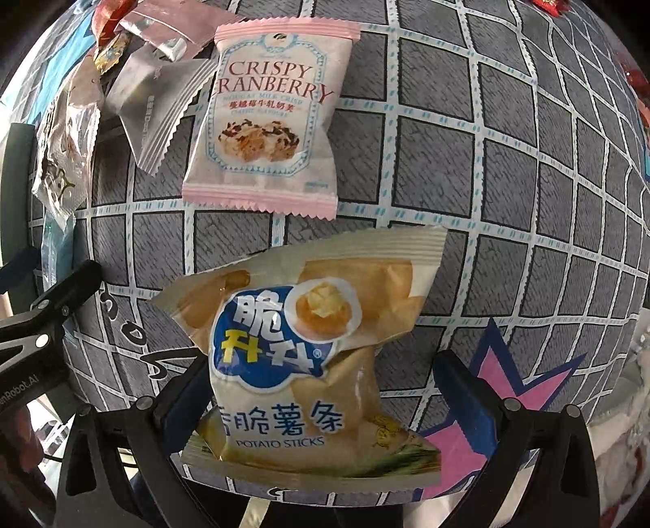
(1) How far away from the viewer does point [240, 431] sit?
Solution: 0.060 m
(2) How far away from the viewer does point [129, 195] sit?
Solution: 0.100 m
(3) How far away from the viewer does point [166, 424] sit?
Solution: 0.055 m
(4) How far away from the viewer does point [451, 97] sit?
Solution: 0.082 m
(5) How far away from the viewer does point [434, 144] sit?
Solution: 0.091 m
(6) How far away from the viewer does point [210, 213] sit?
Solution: 0.103 m
